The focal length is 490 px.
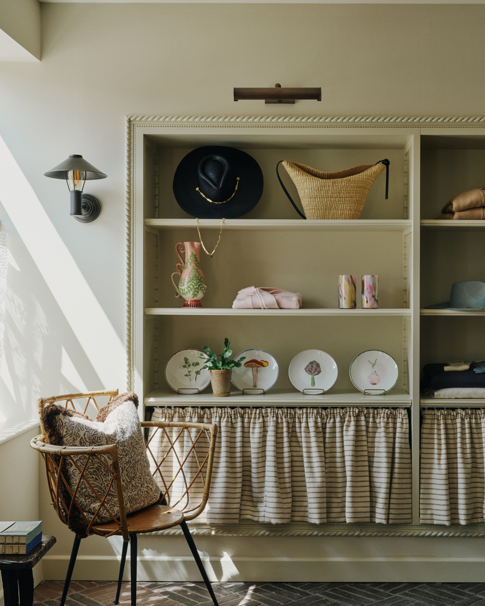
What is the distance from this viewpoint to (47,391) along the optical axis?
2.52m

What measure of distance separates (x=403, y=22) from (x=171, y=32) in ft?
3.79

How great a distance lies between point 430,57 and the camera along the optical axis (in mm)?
2449

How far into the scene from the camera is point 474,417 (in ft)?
7.91

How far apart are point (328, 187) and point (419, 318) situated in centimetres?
80

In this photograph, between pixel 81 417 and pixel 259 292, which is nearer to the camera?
pixel 81 417

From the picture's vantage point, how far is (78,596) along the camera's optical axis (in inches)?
91.4

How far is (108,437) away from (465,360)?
6.21 feet

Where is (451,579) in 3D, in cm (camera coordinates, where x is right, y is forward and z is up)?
(104, 244, -137)

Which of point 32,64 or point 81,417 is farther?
point 32,64

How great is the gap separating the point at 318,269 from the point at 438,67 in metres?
1.16

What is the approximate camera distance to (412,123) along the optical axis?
241 centimetres

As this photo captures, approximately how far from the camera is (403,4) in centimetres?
245

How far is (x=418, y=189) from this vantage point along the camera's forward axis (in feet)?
7.94

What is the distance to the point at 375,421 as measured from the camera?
95.4 inches

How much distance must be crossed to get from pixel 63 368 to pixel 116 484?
93 cm

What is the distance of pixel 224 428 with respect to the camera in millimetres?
2416

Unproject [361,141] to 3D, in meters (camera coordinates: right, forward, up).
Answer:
(0.61, 2.51, 0.82)

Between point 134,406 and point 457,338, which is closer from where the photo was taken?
point 134,406

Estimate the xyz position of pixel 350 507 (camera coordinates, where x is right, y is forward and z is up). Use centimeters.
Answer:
(52, 238, -99)

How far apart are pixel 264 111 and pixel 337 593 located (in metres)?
2.35
